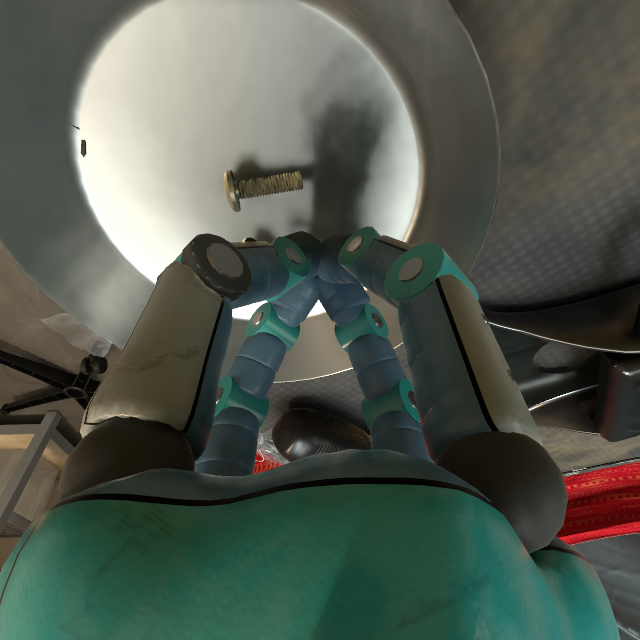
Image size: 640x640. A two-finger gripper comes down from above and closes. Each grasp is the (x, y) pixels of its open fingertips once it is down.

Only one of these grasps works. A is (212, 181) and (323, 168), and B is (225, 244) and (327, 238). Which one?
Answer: A

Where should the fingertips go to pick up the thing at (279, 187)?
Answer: [[193, 179], [339, 181]]

